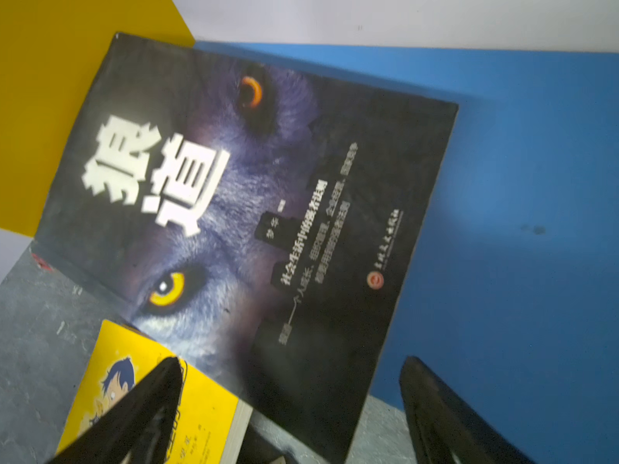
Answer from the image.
[request] Vertically in the image, from the black book at (240, 192) to the yellow cartoon book at (212, 419): up or down?
[reply] down
[request] In image terms, is the needed movement of the black book at (240, 192) to the left or to the right to align it with the gripper?
[reply] right
[request] Which way, closer to the camera or farther from it, must the black book at (240, 192) be carried to arrive at the yellow cartoon book at (212, 419)?
[reply] farther
[request] Should the robot move its gripper left or right to line up with the yellow cartoon book at (212, 419)?
[reply] left
